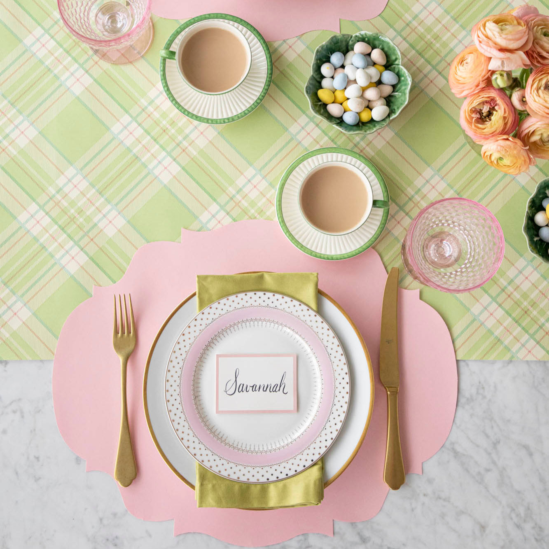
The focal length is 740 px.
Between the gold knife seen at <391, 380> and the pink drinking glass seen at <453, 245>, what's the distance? 166 millimeters.
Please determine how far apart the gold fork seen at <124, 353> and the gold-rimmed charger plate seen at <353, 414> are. 261 millimeters.
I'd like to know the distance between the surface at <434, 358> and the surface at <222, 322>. 244 millimeters.
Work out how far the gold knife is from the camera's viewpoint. 810 millimeters.
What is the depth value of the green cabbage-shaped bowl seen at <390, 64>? 813 millimeters.
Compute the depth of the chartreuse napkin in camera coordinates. 775 millimeters.
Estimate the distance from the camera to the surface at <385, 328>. 815 millimeters.
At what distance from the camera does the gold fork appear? 817 millimeters.
